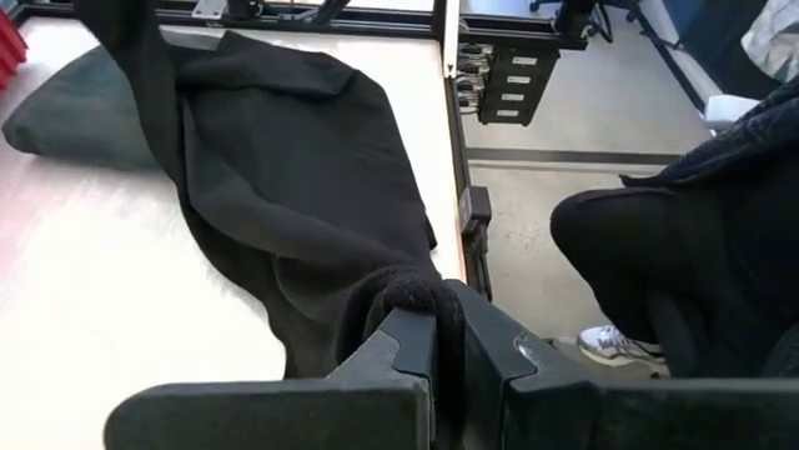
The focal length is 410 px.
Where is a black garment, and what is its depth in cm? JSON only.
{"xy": [639, 235], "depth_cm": 77.8}
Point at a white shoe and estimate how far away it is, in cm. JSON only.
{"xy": [606, 345], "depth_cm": 110.7}
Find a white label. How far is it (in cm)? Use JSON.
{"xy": [519, 60], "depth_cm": 83.1}
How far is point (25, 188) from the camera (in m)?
0.502
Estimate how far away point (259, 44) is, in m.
0.621
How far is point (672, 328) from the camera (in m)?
0.781
